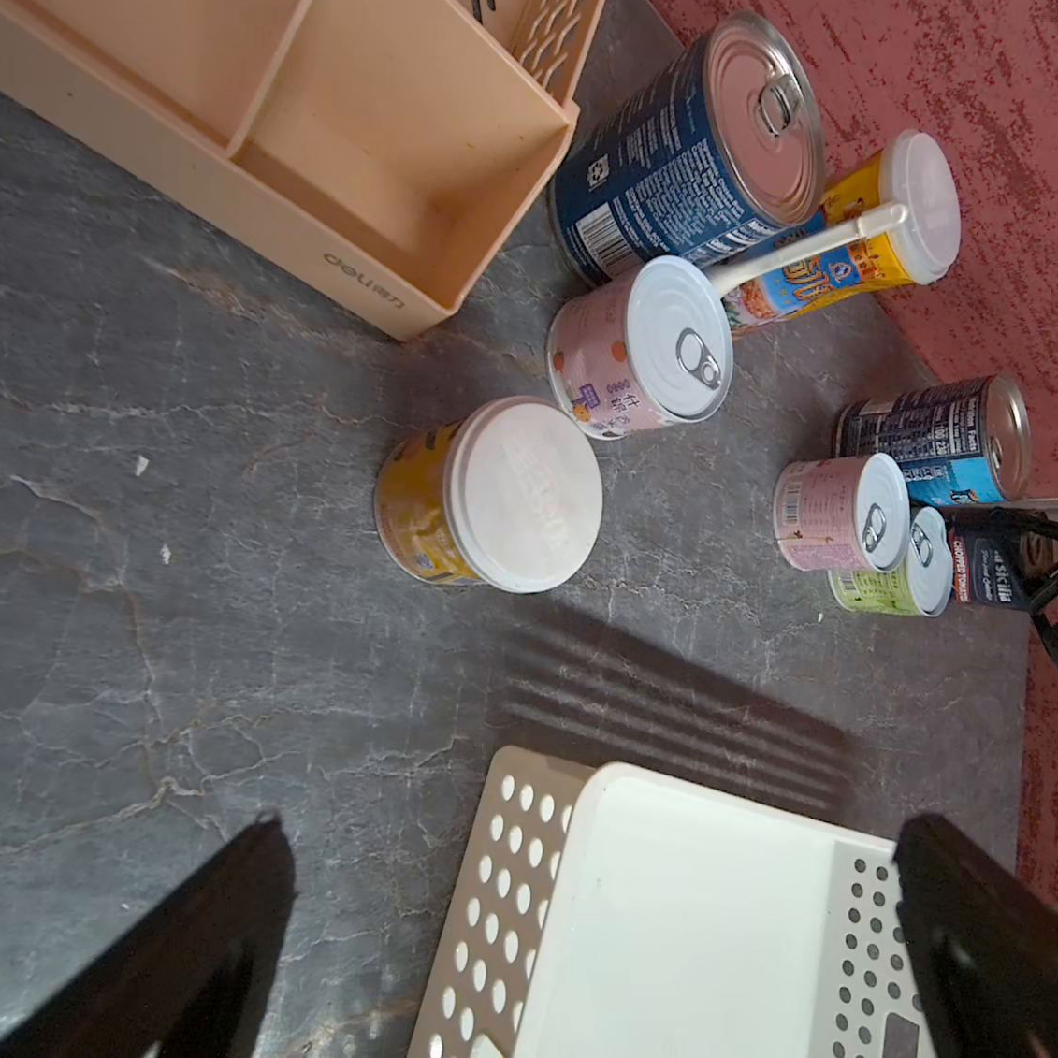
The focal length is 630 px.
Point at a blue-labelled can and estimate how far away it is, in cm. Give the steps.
Pixel: (697, 171)
Endpoints: (634, 95), (751, 245)
Size in the image = sqrt((751 - 634)^2 + (245 - 95)^2) = 190 px
Physical size: about 8.4 cm
Distance = focal length * physical size / size in the image = 630 * 8.4 / 190 = 27.9 cm
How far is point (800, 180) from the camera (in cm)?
29.6
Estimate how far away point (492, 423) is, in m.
0.22
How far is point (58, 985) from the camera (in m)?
0.19
